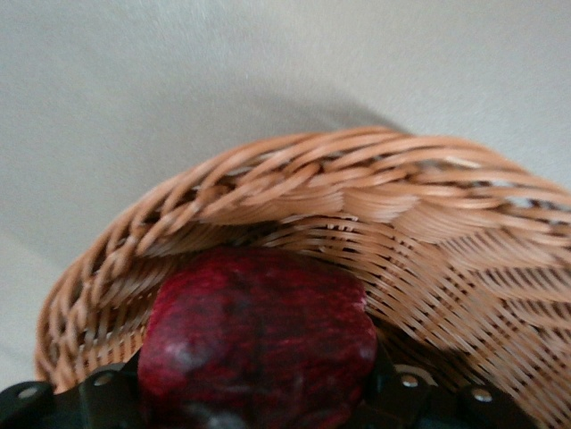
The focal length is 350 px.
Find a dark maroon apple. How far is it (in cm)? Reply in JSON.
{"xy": [259, 340], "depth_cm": 10.6}
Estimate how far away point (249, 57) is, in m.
0.153
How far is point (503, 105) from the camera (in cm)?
15.0
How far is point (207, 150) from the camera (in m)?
0.165
